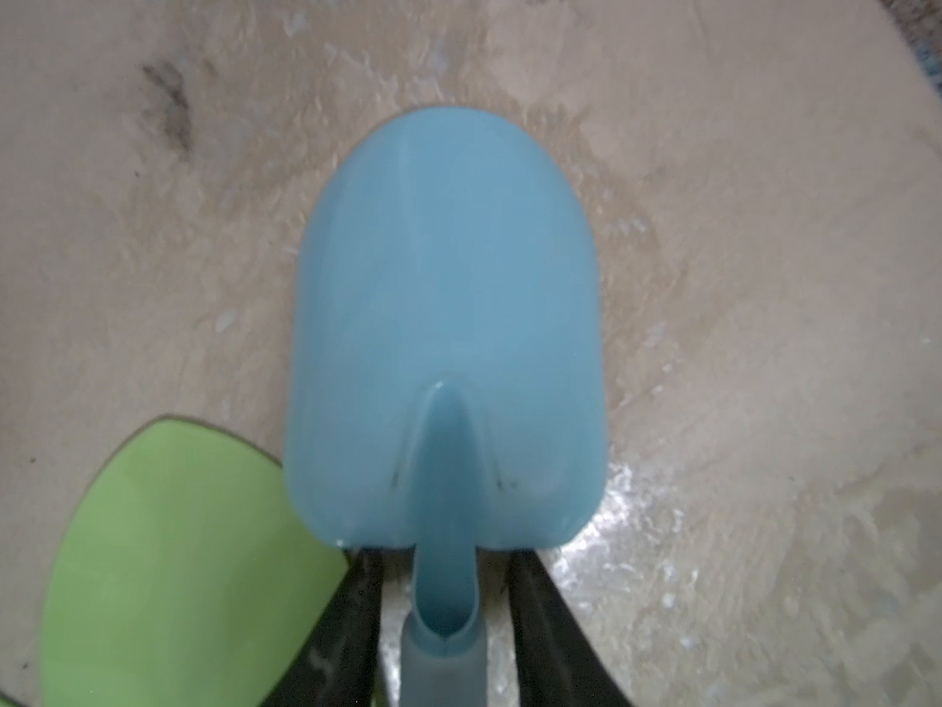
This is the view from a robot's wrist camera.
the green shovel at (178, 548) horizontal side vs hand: left
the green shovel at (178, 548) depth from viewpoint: 9.9 cm
